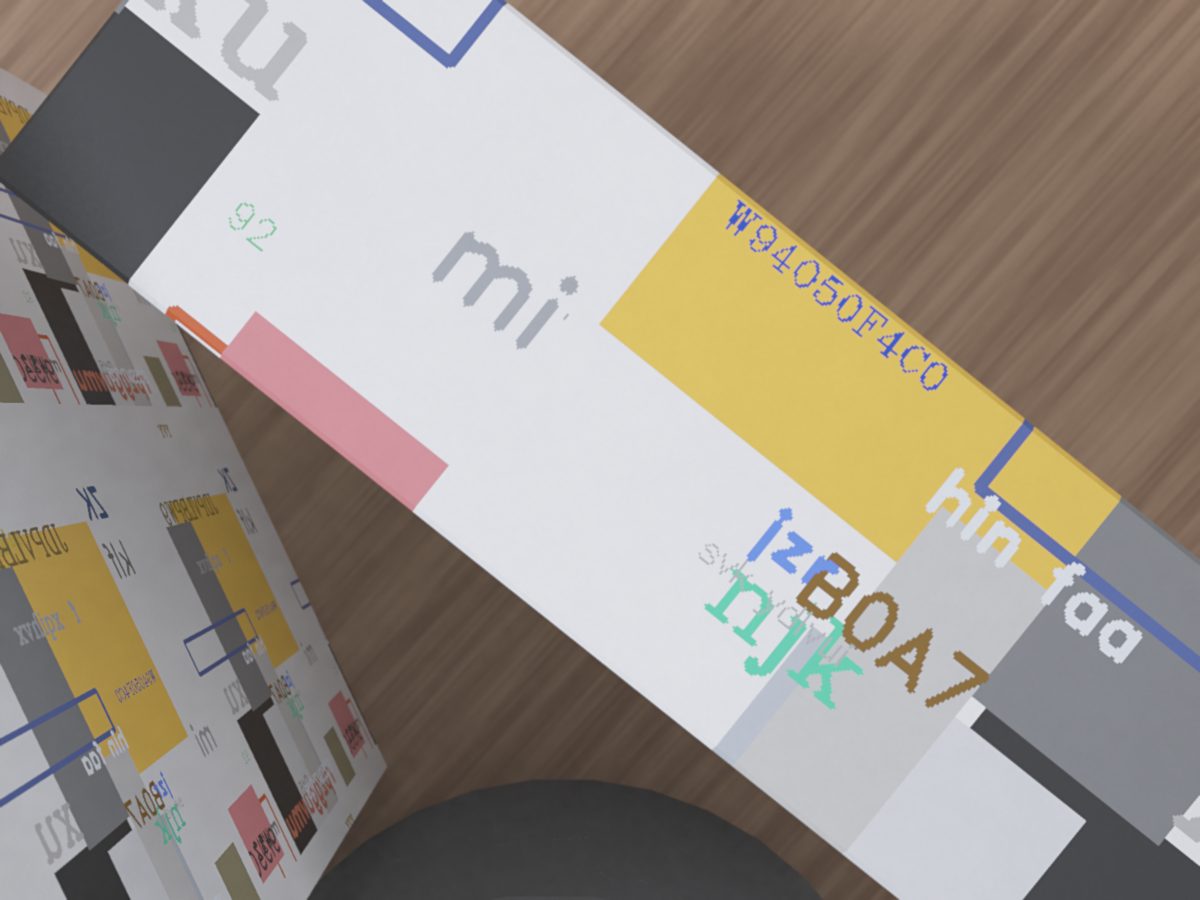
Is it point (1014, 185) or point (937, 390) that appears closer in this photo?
point (937, 390)

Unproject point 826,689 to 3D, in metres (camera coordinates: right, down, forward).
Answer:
(0.030, 0.031, 0.195)

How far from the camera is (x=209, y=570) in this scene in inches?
11.44

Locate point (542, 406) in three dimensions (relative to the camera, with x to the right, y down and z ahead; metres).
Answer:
(-0.007, -0.006, 0.194)

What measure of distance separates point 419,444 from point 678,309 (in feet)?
0.125

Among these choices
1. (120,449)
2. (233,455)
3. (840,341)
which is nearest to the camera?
(840,341)

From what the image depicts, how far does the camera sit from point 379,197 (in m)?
0.194

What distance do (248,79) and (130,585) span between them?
0.304ft

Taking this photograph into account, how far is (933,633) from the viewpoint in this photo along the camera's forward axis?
19.5cm

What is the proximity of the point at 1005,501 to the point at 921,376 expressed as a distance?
20 mm

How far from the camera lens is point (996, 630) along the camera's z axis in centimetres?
19.5

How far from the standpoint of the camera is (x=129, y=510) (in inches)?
10.28

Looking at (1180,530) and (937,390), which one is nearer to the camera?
(937,390)

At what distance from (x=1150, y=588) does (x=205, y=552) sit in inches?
7.05

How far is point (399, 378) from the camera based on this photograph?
19.4 centimetres

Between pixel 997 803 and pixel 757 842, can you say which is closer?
pixel 997 803

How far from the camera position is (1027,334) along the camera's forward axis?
0.355 metres

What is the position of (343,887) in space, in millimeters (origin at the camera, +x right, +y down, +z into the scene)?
(-54, 92, 314)

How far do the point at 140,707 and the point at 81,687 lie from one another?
0.73 inches

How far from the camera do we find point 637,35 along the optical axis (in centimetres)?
35.4

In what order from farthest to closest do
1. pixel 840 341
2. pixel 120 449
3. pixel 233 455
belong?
pixel 233 455 > pixel 120 449 > pixel 840 341

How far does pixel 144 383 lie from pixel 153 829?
0.395ft

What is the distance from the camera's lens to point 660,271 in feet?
0.636
